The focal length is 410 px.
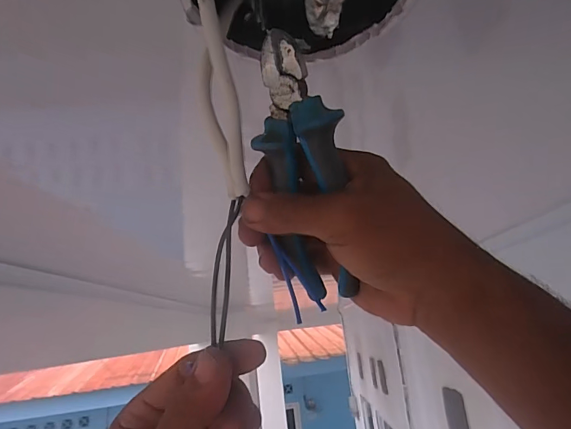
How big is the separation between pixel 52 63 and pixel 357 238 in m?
1.276

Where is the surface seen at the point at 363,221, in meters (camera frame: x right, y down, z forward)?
(0.039, 0.004, 0.202)

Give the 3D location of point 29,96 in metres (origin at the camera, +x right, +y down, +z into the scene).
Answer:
(-0.695, -0.319, 1.135)

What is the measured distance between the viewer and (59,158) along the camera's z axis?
44.02 inches

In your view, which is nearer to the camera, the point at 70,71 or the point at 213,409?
the point at 213,409

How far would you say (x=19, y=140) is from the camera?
1099mm

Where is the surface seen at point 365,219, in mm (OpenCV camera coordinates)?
(40, 2, 202)

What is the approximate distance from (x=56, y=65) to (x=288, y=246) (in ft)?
3.986

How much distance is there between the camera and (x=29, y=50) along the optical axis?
1.104 meters

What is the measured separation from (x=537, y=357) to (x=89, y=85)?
132.5 centimetres

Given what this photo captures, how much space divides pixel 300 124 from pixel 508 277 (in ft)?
0.414

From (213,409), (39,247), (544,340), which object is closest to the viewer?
(544,340)

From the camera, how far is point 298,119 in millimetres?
212

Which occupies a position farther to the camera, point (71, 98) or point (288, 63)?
point (71, 98)

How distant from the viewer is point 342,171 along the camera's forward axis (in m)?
0.226

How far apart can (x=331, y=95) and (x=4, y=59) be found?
861 millimetres

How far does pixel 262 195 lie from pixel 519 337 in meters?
0.146

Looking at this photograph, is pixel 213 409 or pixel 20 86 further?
pixel 20 86

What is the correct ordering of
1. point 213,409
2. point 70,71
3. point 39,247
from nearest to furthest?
1. point 213,409
2. point 39,247
3. point 70,71

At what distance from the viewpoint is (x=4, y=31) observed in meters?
1.109

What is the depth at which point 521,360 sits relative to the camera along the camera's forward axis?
0.181 meters

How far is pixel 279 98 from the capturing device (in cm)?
21.8

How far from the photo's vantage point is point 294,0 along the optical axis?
28.3cm
